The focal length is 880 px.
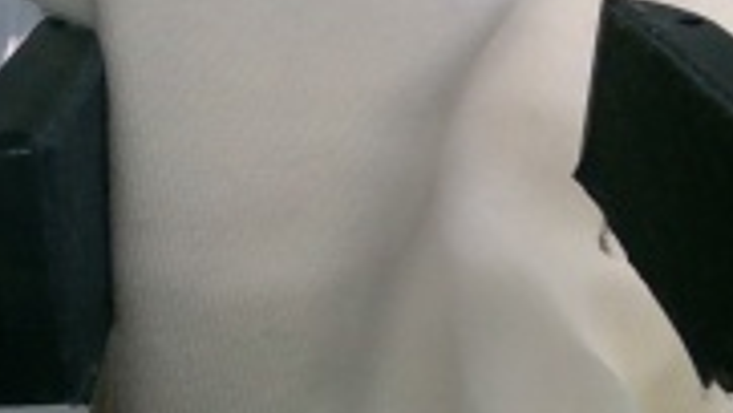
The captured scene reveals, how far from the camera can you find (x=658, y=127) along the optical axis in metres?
0.097

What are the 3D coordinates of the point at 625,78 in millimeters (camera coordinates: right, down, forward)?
(30, -15, 103)

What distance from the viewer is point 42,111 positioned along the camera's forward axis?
82 mm

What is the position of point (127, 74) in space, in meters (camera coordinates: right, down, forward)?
(-0.026, -0.014, 0.094)

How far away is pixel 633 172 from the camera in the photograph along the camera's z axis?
4.04 inches

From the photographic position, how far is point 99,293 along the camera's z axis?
3.55 inches

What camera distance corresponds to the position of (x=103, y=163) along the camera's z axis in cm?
9.3

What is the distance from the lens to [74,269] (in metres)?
0.083

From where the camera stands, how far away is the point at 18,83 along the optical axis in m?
0.088

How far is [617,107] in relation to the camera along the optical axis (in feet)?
0.347

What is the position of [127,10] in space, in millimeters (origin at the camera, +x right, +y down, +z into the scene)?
(-27, -22, 95)

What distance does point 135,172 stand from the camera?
93mm
